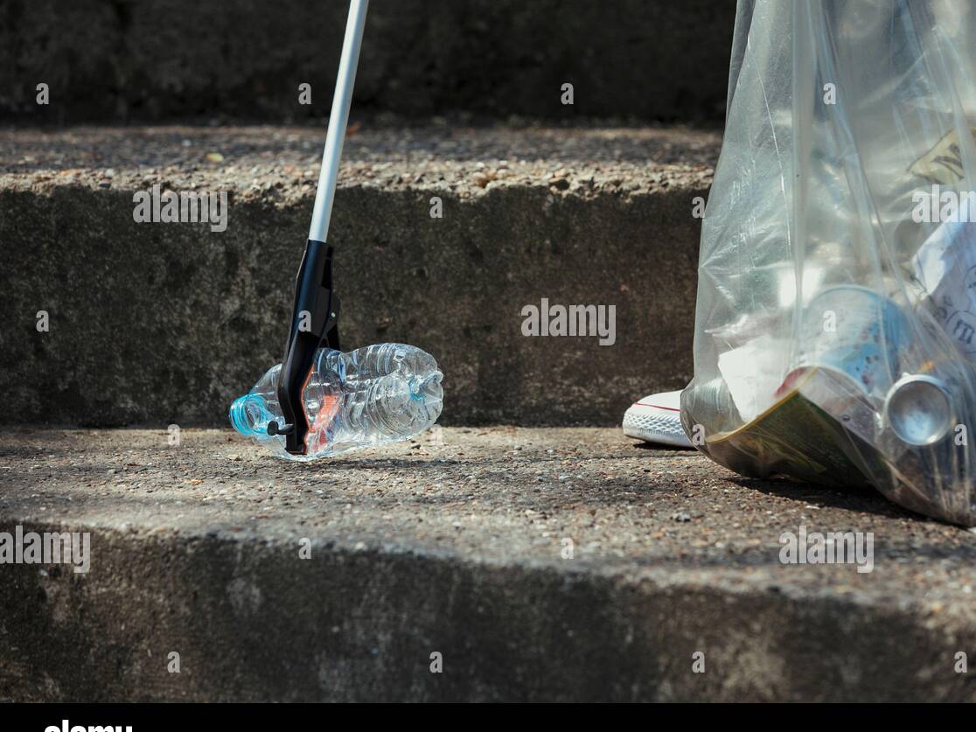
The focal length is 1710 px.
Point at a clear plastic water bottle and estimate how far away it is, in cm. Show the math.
Location: (349, 400)
Endpoints: (231, 421), (440, 382)
Size in the image = √((440 - 231)² + (421 - 382)²) = 213 px
Physical size ≈ 19.5 cm
Distance from the camera = focal length × physical size / size in the image = 1710 × 19.5 / 213 = 156.5 cm
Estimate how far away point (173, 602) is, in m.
1.274
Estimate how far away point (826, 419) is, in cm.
126.7
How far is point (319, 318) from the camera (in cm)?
143.4
